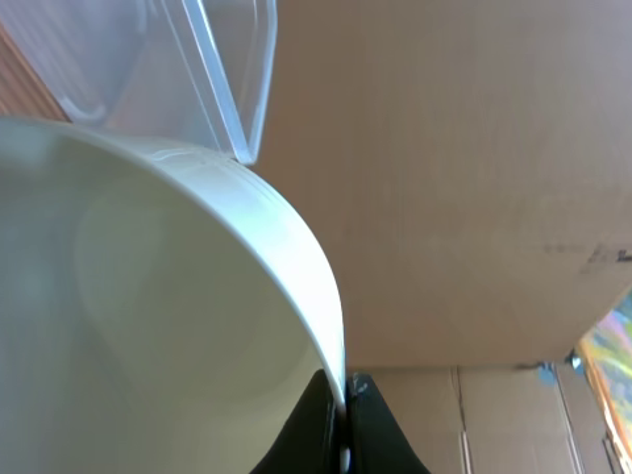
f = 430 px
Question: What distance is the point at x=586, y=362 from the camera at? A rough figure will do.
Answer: 1336 millimeters

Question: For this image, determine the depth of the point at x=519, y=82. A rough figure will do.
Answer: 540 millimeters

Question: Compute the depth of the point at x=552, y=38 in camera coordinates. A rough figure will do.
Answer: 493 millimeters

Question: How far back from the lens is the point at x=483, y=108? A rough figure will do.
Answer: 573 millimeters

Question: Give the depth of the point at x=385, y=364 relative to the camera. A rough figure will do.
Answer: 1295 millimeters

